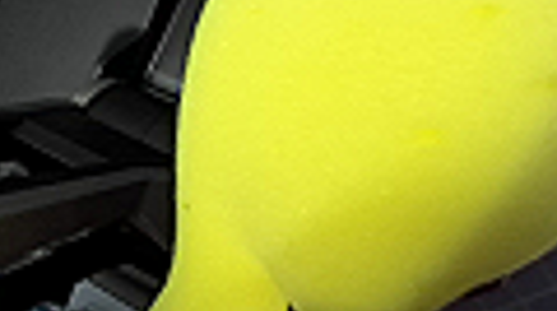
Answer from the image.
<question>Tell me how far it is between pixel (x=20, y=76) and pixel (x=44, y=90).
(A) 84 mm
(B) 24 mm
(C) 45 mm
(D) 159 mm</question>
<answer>(C)</answer>
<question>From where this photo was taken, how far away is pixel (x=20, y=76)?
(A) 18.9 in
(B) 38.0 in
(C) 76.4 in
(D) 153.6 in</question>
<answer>(A)</answer>
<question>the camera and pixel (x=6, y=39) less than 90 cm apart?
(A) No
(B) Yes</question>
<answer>(B)</answer>
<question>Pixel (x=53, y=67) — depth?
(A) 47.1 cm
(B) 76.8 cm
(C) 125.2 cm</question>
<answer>(A)</answer>
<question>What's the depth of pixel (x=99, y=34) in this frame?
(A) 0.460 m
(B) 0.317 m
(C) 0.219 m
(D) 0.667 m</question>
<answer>(A)</answer>
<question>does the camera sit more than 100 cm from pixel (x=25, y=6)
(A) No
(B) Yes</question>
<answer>(A)</answer>
